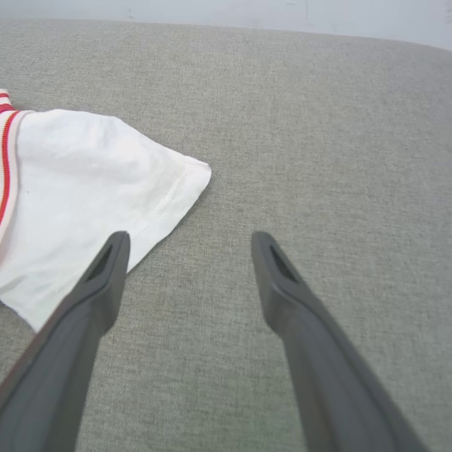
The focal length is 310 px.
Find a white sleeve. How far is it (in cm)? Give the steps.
Location: (105, 182)
Edges: (28, 321), (128, 125)
Size in pixels = √((128 - 28)² + (321 - 125)²) = 220 px
Physical size ≈ 13.2 cm
Depth = focal length × physical size / size in pixels = 310 × 13.2 / 220 = 18.6 cm
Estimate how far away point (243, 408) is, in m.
0.14
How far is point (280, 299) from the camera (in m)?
0.08
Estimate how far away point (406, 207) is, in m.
0.20
